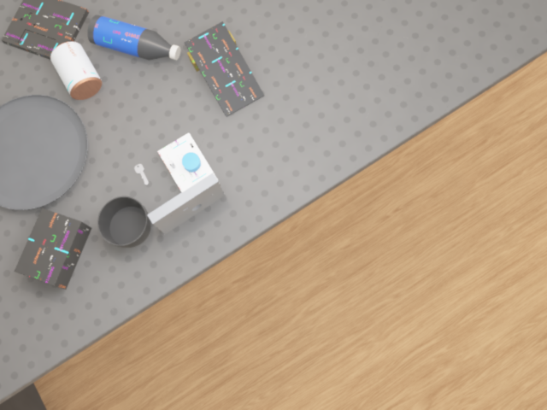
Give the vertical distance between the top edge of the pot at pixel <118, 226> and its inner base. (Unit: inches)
2.1
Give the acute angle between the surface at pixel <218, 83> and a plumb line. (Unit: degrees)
74
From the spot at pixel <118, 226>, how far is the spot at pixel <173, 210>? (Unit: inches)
6.5
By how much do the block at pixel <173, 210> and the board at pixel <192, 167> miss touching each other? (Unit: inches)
0.3
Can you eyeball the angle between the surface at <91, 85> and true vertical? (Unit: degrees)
0
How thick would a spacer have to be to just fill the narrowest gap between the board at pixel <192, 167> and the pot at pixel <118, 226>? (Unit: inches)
3.2
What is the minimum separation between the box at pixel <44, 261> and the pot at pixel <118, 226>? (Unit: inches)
1.3
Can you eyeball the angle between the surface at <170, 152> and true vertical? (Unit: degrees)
90
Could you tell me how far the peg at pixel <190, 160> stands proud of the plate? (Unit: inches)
0.8
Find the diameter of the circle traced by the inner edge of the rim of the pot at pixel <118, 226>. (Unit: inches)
3.8
